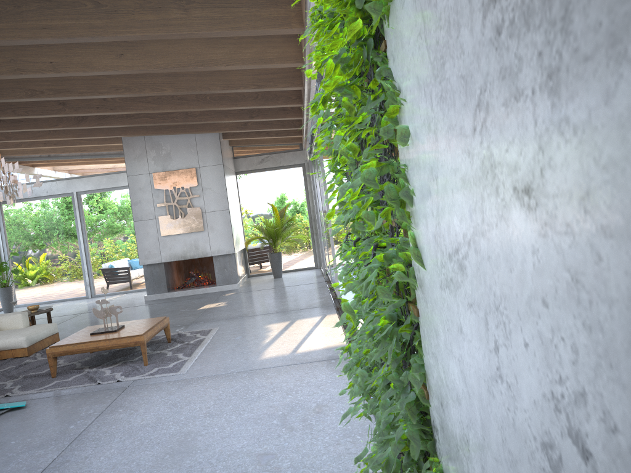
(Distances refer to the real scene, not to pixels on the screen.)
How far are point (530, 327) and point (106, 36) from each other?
5336 mm

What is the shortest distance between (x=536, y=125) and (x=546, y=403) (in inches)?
12.5

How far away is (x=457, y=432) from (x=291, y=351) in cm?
471

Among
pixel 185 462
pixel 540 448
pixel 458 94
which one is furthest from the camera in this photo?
pixel 185 462

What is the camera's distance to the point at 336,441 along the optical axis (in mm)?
3345

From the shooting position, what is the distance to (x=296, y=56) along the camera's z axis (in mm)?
6307

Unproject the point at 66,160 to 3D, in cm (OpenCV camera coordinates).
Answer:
(-621, -190, 1362)

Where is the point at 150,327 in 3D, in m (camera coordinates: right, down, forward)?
(-1.87, 1.04, 6.19)

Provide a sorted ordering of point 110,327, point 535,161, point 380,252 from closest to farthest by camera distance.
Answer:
1. point 535,161
2. point 380,252
3. point 110,327

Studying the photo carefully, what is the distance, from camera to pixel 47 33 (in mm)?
5076

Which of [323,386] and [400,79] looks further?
[323,386]

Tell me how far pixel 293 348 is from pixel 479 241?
5.21 meters

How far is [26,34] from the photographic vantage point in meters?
5.07

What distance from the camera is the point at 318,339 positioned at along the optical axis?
613cm

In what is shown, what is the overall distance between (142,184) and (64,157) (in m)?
3.38

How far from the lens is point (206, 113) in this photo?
9.79m

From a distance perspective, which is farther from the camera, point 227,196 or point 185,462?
point 227,196

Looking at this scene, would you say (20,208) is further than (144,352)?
Yes

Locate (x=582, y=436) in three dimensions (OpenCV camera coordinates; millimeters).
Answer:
(270, 203, 553)

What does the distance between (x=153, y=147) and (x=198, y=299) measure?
341cm

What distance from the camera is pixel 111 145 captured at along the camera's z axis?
1308cm

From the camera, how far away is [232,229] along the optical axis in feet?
38.5

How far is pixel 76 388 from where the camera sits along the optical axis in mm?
5350
